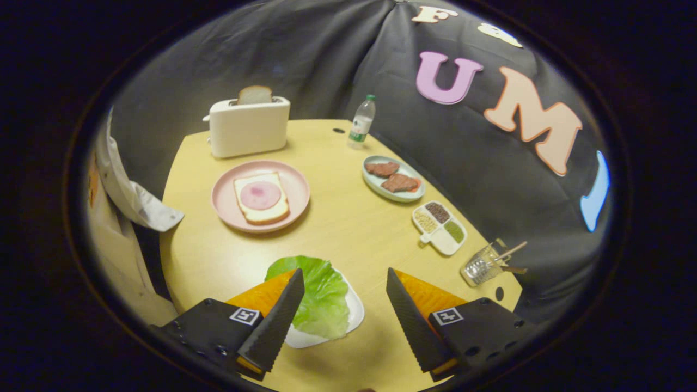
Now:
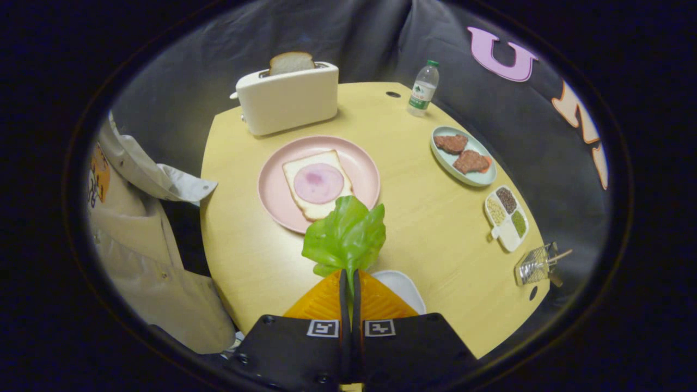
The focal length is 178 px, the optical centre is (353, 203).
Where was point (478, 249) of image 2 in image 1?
[409, 254]
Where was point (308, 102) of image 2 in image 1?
[262, 132]
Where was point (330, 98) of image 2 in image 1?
[280, 130]
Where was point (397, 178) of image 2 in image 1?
[328, 196]
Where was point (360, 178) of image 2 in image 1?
[294, 193]
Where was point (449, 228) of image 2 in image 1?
[376, 236]
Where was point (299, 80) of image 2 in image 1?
[258, 112]
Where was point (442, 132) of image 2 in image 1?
[375, 160]
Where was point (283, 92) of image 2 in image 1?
[245, 121]
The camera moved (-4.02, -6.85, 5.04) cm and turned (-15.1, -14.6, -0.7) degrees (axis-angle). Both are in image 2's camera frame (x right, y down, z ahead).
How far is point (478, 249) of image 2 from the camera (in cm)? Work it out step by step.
In image 1: (409, 254)
Lens distortion: too large to triangulate
Depth by eye ~ 27.7 cm
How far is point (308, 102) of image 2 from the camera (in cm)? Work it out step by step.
In image 1: (262, 132)
Lens distortion: too large to triangulate
Depth by eye ~ 31.2 cm
